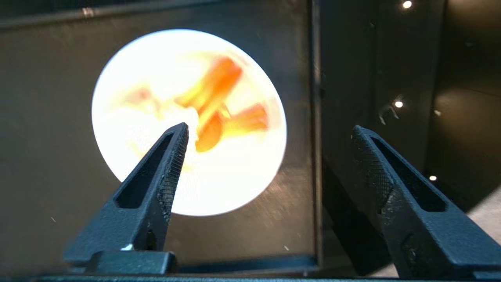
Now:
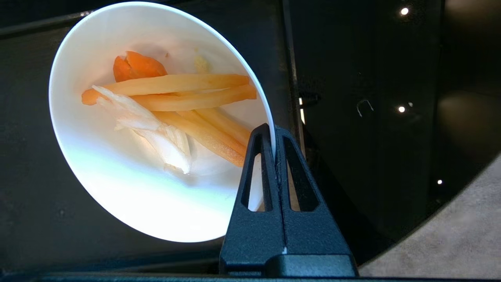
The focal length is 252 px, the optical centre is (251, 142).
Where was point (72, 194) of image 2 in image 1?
[61, 199]
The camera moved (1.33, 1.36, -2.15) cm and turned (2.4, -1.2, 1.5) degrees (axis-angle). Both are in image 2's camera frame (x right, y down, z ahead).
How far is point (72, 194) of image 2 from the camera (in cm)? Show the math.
In image 1: (61, 199)
Lens distortion: small
Corrected for the turn = (61, 199) rotated by (-2.4, 1.2, -1.5) degrees = (69, 214)
Shift in y = 214 - 194 = 20 px
Pixels from centre = 214 - 142 = 72 px
Depth = (focal length * move down - pixels from centre * move ahead) / shift = (252 * 1.36 - 72 * (-2.15)) / 20 = (342.72 - (-154.8)) / 20 = 497.52 / 20 = 24.9 cm
